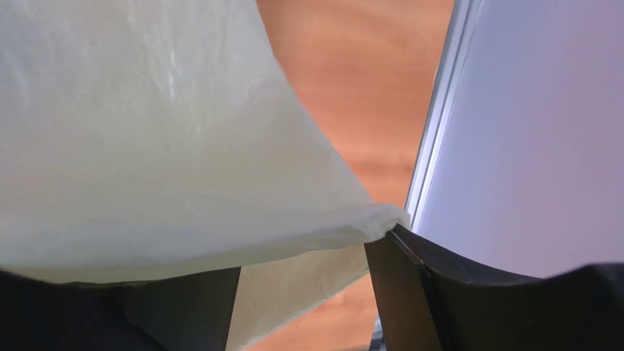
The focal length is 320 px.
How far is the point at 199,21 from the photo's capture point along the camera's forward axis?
8.18 inches

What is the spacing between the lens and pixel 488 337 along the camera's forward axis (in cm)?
5.4

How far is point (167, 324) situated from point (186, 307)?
0.011 metres

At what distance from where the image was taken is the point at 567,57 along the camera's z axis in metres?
0.254

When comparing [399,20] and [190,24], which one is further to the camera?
[399,20]

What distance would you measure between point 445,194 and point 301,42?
9.54 inches

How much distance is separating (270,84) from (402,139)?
14.3 cm

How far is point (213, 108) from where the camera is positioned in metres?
0.222

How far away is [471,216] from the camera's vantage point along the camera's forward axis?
0.341m

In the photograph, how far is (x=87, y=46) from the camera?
7.67 inches

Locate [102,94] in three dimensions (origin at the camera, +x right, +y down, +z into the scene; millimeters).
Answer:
(-136, -53, 202)

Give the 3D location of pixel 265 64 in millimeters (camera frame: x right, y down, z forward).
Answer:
(-35, -83, 237)

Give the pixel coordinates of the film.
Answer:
(144, 146)

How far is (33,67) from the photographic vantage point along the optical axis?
7.48 inches

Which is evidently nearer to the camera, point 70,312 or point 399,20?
point 70,312

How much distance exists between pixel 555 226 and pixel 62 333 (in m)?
0.324

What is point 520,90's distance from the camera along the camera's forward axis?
0.290 meters

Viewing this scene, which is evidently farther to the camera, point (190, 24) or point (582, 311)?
point (190, 24)
